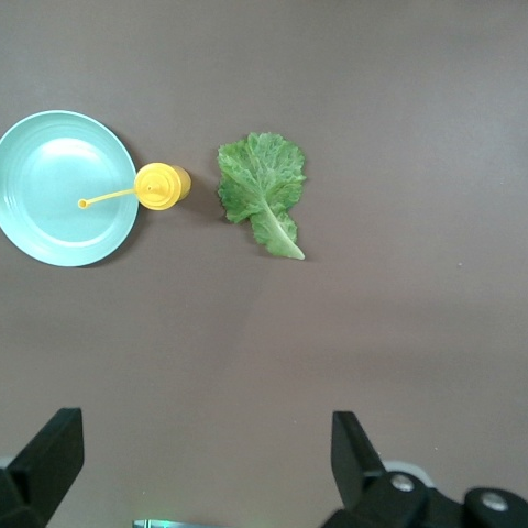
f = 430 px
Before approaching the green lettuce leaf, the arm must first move 4 cm right and 12 cm up.
